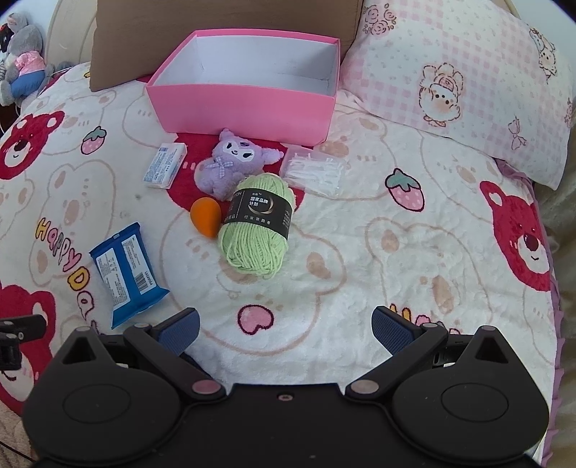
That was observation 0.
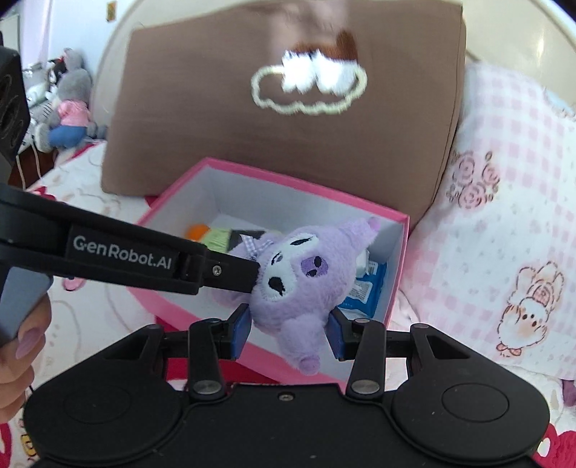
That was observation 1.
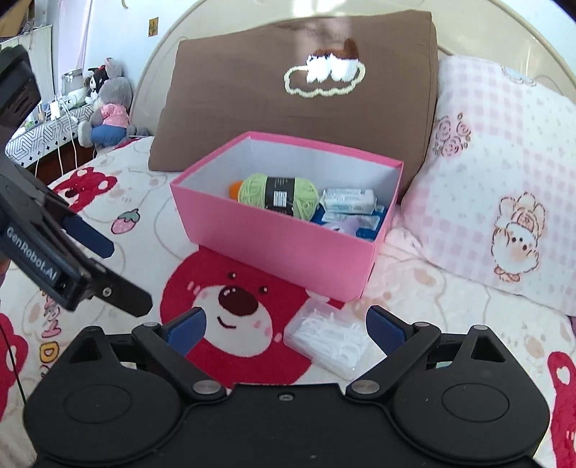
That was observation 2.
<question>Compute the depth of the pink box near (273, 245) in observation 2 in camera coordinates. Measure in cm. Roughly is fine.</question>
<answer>32cm</answer>
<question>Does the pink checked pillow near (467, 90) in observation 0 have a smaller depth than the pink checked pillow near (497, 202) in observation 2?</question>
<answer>no</answer>
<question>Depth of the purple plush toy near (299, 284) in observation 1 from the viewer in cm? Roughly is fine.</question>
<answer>13cm</answer>
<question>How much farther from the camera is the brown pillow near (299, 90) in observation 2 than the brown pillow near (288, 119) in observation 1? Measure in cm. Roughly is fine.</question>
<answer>11cm</answer>
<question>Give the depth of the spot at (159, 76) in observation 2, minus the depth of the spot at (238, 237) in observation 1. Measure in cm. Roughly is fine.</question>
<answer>43cm</answer>
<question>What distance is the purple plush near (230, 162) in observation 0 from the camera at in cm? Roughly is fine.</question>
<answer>34cm</answer>
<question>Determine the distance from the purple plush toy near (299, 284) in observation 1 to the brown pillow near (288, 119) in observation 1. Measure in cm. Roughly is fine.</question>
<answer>26cm</answer>
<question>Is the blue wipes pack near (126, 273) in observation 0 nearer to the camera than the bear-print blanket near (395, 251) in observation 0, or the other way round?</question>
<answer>the blue wipes pack</answer>
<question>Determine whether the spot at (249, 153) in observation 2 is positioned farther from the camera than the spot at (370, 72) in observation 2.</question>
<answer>yes</answer>
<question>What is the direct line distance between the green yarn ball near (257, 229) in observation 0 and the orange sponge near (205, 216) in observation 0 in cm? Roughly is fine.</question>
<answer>8cm</answer>
